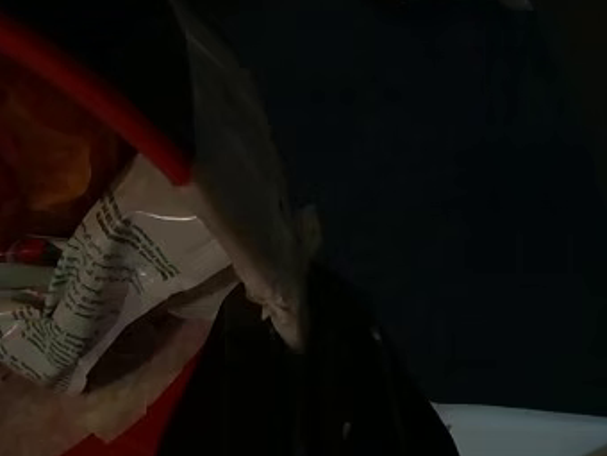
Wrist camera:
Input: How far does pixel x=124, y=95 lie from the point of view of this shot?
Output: 7.1 centimeters
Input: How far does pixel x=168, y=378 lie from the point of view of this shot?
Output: 14.8 centimeters
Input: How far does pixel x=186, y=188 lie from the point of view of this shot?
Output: 7.3 centimeters
